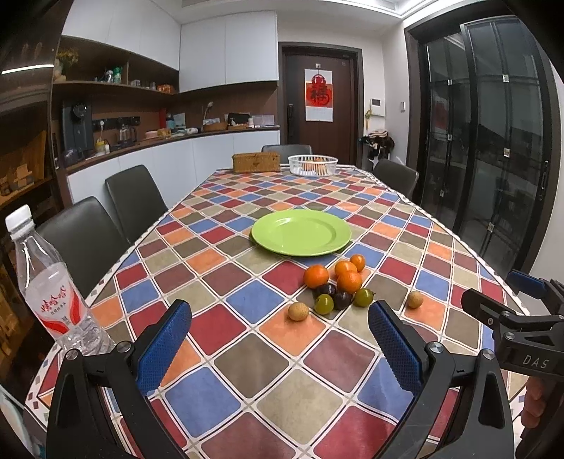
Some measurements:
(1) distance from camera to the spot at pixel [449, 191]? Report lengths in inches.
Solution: 54.0
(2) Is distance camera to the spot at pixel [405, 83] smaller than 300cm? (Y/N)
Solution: Y.
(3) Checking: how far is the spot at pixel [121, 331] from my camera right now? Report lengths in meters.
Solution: 0.244
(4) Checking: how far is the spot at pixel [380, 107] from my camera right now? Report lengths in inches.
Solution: 78.9
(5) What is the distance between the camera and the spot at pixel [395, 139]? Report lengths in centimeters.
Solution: 192.6
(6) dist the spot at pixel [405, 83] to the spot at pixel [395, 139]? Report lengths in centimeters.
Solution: 66.7
